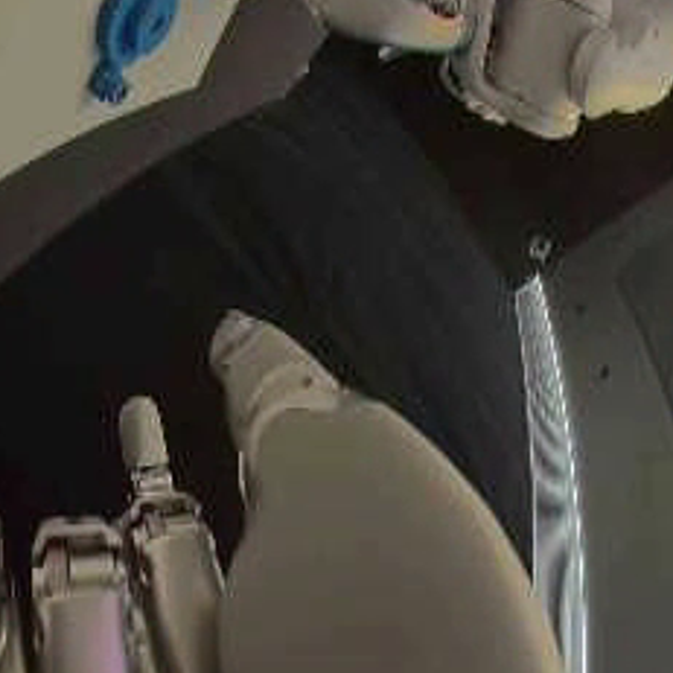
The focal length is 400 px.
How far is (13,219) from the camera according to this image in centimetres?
21.6

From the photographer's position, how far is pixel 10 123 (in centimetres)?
16.2

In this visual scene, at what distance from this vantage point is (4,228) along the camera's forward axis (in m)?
0.210

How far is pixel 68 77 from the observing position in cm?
18.7

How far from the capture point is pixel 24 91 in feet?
0.523

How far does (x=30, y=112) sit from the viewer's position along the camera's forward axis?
0.173m

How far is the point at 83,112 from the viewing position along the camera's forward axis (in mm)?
222
